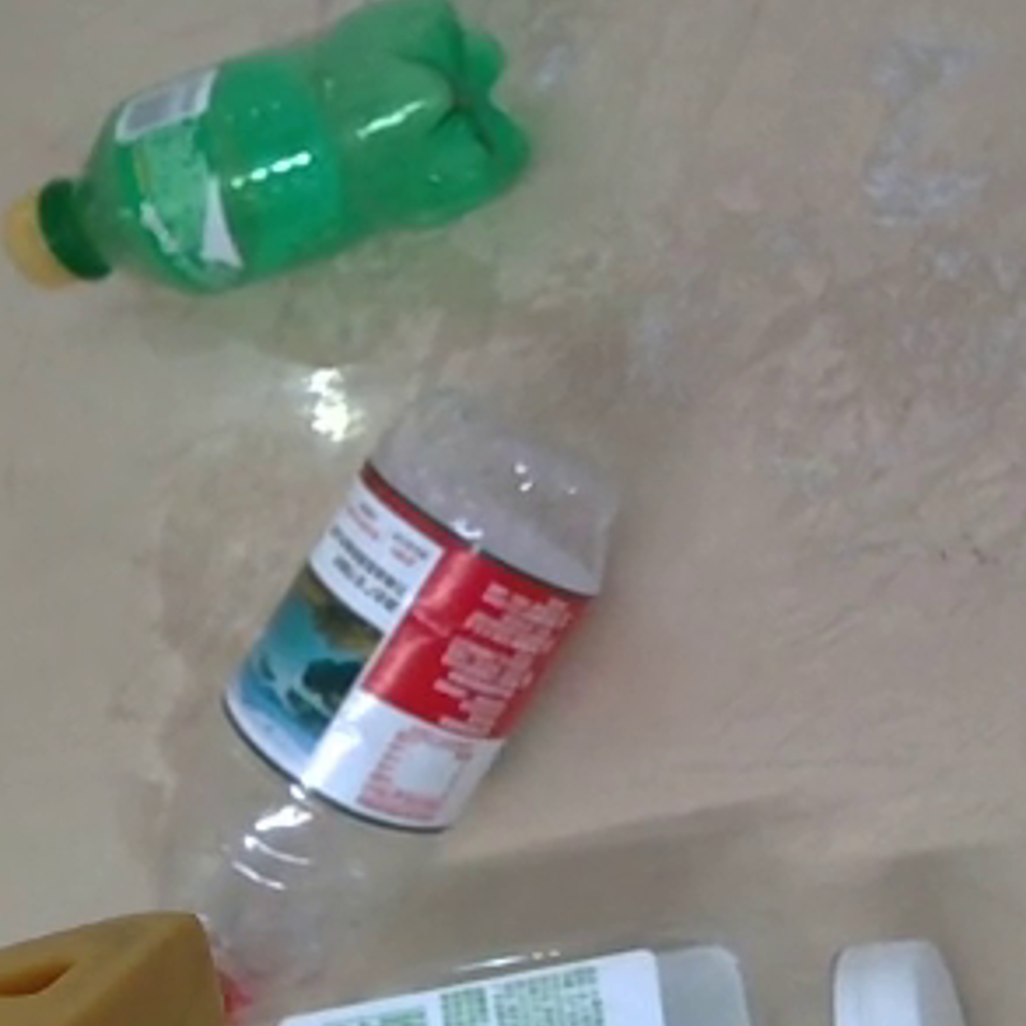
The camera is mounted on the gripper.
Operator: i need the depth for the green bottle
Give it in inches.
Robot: ~14.6 in.
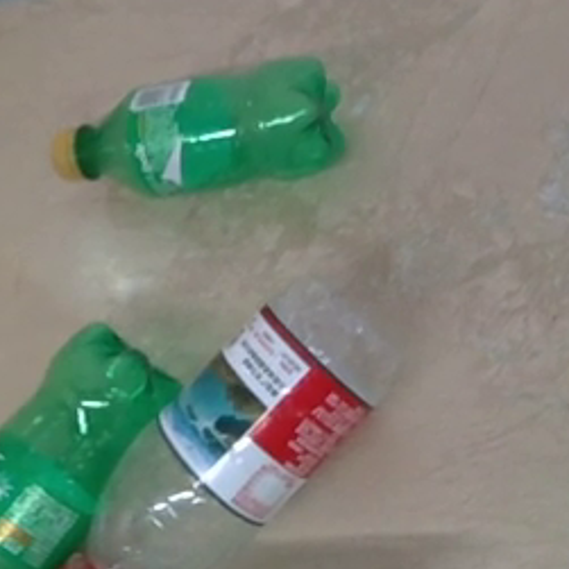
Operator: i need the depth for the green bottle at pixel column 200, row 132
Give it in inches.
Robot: ~17.6 in.
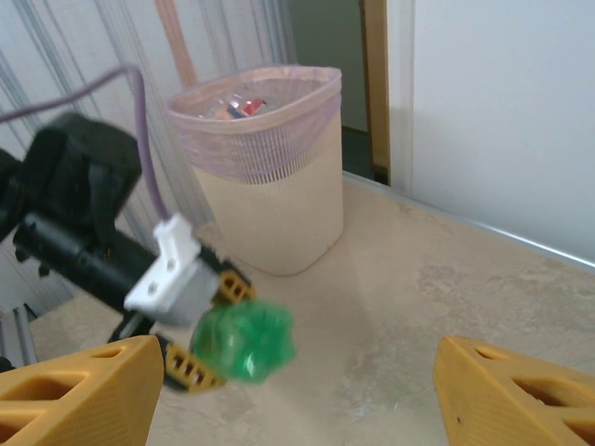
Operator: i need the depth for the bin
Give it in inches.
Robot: ~20.6 in.
